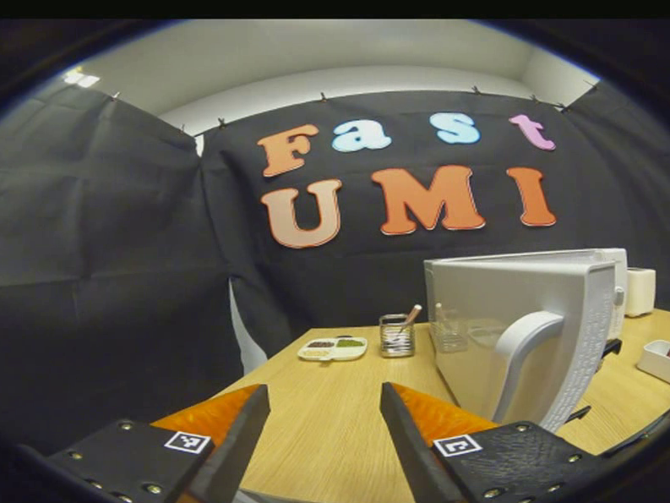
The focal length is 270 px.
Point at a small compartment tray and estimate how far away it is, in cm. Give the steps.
Location: (333, 347)
Edge pixels: (300, 348), (367, 348)
Size in pixels = 367 - 300 = 67 px
Real size ≈ 17.8 cm
Depth = focal length × real size / size in pixels = 270 × 17.8 / 67 = 71.7 cm
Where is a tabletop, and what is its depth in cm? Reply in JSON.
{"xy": [328, 422], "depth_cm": 34.7}
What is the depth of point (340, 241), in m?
1.027
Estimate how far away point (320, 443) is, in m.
0.292
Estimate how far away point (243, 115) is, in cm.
135.1
